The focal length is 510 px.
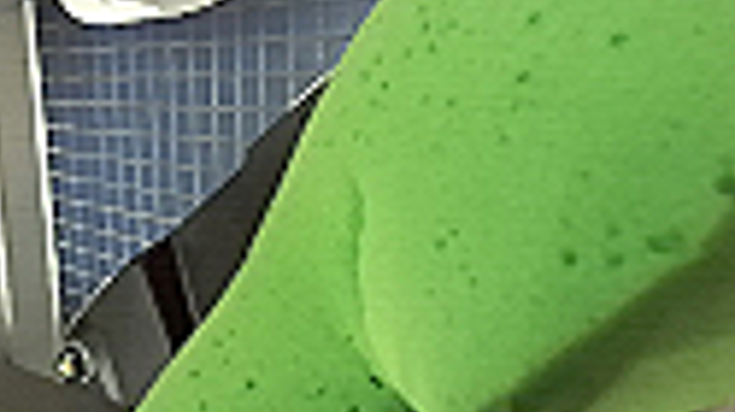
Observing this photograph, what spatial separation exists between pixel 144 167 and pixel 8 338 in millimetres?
539

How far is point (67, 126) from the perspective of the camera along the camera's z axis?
1.014m

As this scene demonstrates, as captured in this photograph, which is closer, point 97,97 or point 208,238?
point 208,238

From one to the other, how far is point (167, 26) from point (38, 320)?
2.469 ft

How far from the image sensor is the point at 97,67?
93.2 cm

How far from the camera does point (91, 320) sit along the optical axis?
0.593m

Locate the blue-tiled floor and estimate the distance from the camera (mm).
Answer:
(173, 108), 854 mm

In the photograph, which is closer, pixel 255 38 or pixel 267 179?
pixel 267 179

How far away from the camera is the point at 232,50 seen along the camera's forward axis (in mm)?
768

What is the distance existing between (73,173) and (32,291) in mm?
298

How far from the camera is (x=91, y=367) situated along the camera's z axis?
0.601 metres

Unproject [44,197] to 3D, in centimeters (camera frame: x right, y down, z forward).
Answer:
(-70.4, -2.0, 109.8)

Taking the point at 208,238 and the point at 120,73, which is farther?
the point at 120,73

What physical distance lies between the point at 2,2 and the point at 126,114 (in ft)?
1.320

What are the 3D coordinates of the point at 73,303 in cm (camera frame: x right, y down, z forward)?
(-65.0, 21.4, 112.9)

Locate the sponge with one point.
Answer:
(567, 179)

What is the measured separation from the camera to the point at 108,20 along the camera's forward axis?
2.894ft

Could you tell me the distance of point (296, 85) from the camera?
0.720m

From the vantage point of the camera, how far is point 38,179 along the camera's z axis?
3.557 feet
